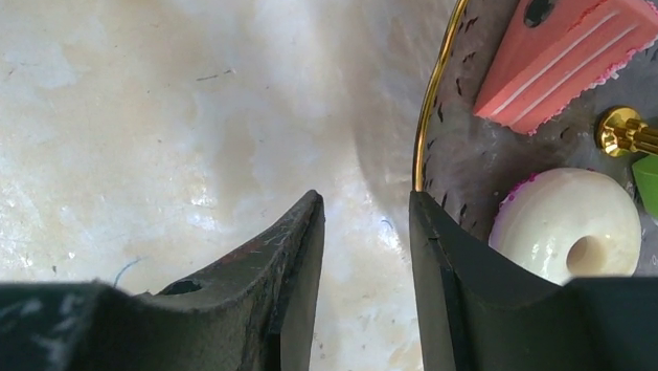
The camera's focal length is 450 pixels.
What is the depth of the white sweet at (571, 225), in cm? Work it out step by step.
Real size ≈ 6.3 cm
Edge pixels: (506, 201), (639, 251)
Apparent size = √((639 - 506)² + (251 - 201)²) = 142 px
Distance = focal length × real size / apparent size = 450 × 6.3 / 142 = 20.0 cm
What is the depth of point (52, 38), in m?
0.151
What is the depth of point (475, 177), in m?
0.207
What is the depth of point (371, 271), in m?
0.204
